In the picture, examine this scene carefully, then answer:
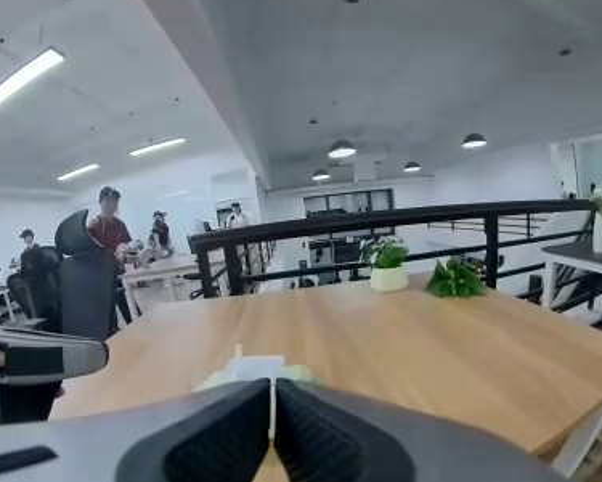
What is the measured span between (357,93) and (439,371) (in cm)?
490.5

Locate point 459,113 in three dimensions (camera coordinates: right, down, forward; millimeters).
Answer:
(3612, -2892, 4773)

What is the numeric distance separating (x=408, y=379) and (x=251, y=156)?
4.068 metres

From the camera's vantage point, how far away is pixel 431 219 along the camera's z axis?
1.136 meters

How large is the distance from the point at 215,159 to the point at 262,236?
16.172ft

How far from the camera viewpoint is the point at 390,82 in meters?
3.902

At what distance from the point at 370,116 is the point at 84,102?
5565mm

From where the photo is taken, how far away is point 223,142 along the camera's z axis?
207.35 inches

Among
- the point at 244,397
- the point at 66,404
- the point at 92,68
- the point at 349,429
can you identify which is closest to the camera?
the point at 349,429

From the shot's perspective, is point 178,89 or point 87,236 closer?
point 87,236

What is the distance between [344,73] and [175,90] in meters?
2.924

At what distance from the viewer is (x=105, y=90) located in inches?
116.18

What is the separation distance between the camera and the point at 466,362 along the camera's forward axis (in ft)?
1.209

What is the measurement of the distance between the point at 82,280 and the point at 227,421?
1138mm

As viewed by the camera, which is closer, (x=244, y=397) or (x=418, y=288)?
(x=244, y=397)

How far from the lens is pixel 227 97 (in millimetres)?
1958

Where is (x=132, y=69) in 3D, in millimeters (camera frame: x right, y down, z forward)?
(-2472, -2690, 2796)

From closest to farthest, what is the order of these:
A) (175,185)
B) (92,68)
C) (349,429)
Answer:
(349,429) < (92,68) < (175,185)

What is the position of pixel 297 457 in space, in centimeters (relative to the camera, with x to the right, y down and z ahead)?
(0.1, 8.3, 7.4)

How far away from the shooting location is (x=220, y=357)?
1.537 feet

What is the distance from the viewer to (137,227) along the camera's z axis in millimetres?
5071

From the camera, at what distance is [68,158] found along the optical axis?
13.533 feet

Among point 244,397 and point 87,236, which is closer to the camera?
point 244,397
